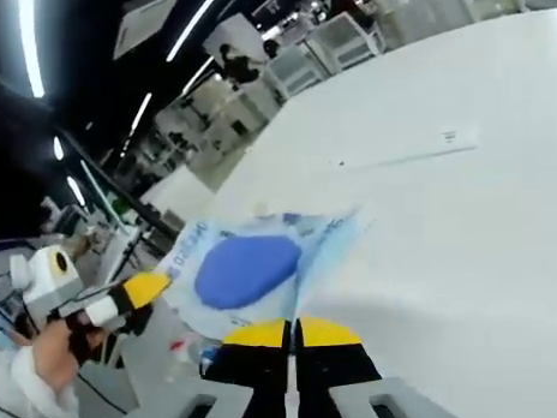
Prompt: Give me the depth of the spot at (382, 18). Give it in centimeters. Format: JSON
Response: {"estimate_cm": 182.0}

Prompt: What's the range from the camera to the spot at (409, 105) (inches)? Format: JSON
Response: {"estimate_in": 16.4}

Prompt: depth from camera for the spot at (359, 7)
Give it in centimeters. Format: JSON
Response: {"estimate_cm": 181.6}

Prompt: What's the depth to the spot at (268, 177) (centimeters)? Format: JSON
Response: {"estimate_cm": 62.9}

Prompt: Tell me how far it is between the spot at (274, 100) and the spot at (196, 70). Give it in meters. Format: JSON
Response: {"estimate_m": 2.293}

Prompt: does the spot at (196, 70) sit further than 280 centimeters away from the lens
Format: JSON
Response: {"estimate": true}

